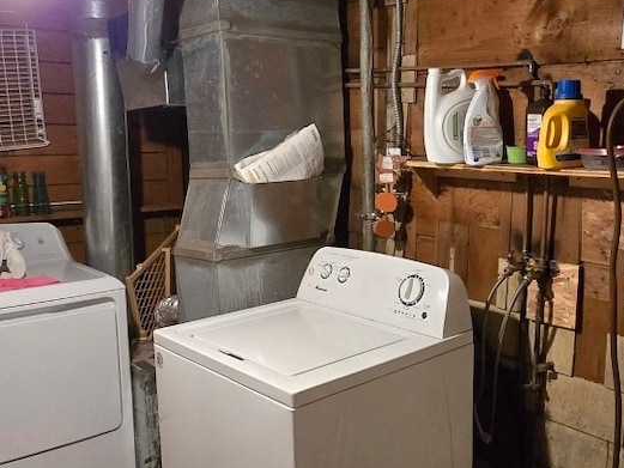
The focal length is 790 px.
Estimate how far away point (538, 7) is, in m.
1.797
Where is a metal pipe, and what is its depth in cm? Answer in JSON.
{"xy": [100, 95], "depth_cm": 240.7}
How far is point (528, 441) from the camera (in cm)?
195.0
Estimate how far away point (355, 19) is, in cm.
226.1
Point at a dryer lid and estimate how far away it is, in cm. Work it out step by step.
Location: (292, 338)
Edge pixels: (192, 338), (404, 336)
Apparent size = √((404 - 192)² + (338 - 336)²) = 212 px
Real size ≈ 45.6 cm
Depth = focal length × real size / apparent size = 790 × 45.6 / 212 = 169.9 cm
